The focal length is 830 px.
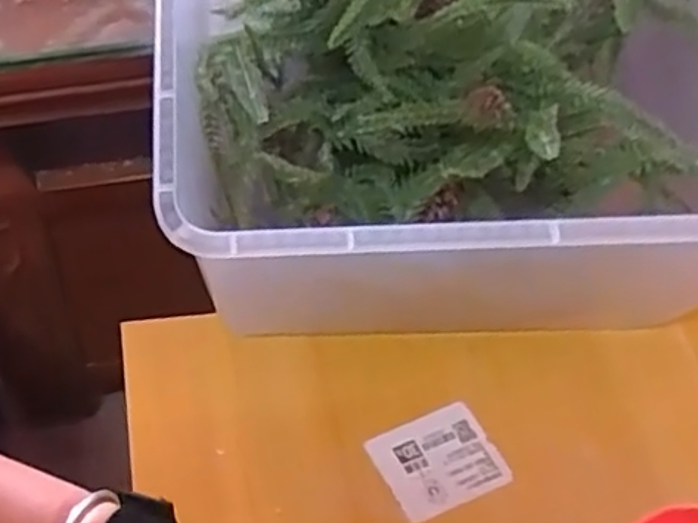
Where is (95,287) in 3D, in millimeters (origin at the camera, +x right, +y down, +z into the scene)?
(-233, 22, 736)

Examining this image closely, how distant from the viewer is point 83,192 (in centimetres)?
66.4

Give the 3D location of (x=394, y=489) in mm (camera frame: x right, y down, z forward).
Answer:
(22, 113, 409)

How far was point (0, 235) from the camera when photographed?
2.190ft

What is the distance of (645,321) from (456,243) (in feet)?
0.613

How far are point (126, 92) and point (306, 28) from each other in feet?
0.594

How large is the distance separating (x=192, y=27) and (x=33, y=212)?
208 millimetres

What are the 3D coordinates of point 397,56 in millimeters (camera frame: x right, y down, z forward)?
(19, -96, 437)

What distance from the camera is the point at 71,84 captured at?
1.815ft

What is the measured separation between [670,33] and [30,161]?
1.448ft

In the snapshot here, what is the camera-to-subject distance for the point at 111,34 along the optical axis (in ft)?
1.800

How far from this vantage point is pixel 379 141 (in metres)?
0.436

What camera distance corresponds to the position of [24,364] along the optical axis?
2.748 ft

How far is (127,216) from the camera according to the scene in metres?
0.688

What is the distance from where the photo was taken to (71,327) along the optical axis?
77.5 centimetres

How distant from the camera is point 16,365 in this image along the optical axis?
83.7cm

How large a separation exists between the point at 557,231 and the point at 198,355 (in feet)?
0.618
